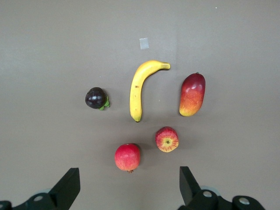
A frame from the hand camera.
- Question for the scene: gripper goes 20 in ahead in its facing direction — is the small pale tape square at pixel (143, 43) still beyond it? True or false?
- False
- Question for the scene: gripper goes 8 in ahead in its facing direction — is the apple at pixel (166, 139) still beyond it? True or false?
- True
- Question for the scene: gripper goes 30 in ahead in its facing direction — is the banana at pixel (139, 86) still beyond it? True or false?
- False
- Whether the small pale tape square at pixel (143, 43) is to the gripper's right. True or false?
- True
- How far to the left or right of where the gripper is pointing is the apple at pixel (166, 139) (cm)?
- 8.0 cm to the right
